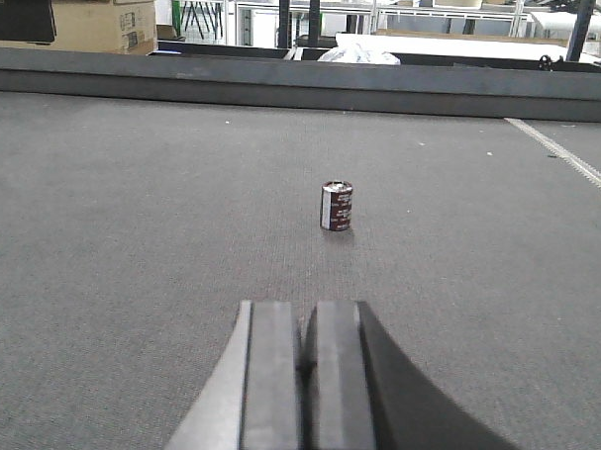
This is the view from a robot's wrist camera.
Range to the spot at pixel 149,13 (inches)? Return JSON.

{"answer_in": 40.8}

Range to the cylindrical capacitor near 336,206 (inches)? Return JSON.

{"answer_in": 18.6}

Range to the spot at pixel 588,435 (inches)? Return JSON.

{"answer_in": 10.9}

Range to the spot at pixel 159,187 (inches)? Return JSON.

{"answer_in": 22.4}

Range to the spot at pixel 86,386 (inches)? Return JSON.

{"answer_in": 11.3}

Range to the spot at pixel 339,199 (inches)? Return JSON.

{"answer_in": 18.5}

